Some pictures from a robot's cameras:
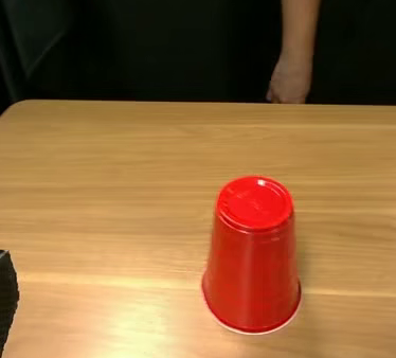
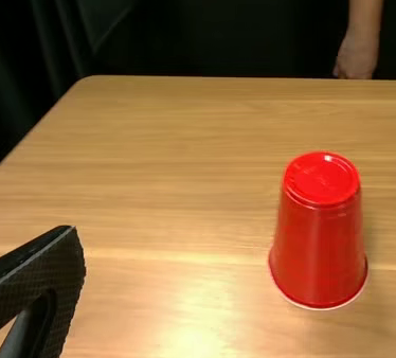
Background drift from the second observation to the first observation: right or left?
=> Left
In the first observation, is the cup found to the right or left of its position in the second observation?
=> Left
